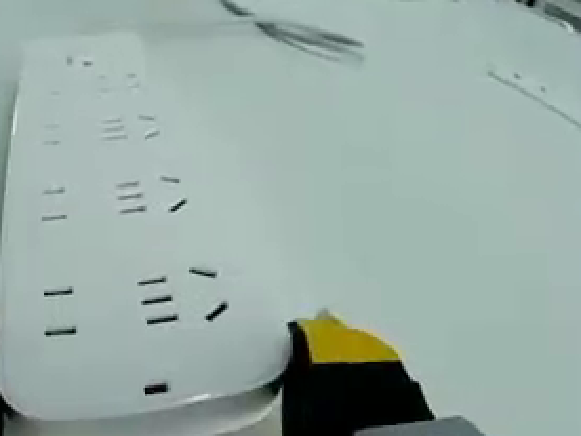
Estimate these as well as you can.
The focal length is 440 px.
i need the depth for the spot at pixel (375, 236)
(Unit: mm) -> 194 mm
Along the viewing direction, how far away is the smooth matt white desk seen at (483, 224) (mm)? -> 217 mm
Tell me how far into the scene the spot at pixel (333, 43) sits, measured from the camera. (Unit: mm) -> 370 mm
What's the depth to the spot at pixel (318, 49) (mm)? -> 361 mm
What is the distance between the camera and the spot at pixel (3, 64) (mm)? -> 241 mm
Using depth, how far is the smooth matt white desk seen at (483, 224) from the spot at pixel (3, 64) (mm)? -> 314 mm
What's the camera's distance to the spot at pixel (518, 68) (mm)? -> 440 mm
